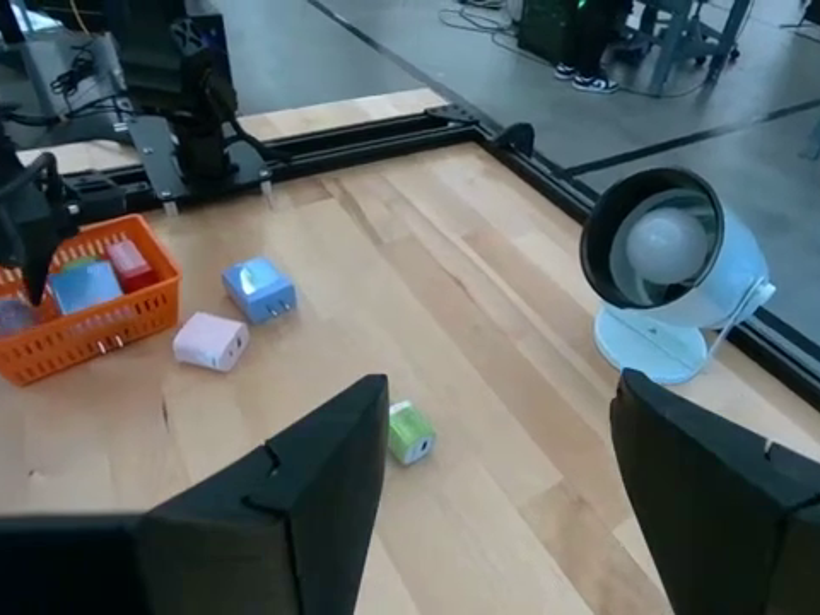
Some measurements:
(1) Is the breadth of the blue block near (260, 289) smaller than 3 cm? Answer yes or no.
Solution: no
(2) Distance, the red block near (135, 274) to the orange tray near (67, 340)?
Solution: 7.8 cm
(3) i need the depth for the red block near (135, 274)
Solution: 47.2 cm
